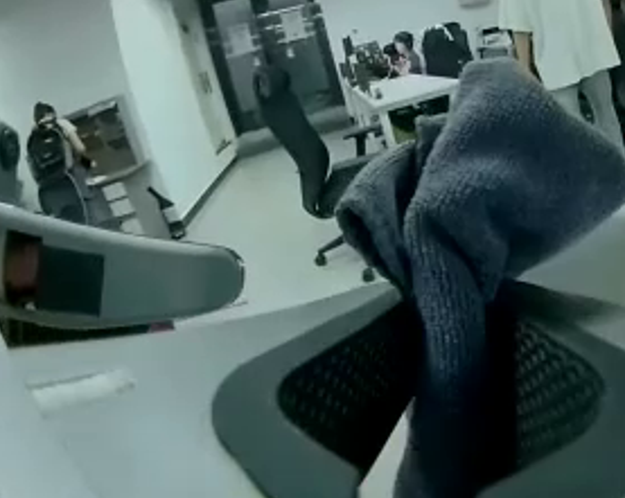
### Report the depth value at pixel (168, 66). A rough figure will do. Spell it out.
three hundred fifty centimetres

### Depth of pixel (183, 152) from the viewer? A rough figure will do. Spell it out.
three hundred sixty-five centimetres

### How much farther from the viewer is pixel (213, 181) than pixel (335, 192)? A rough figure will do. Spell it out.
two hundred forty-eight centimetres

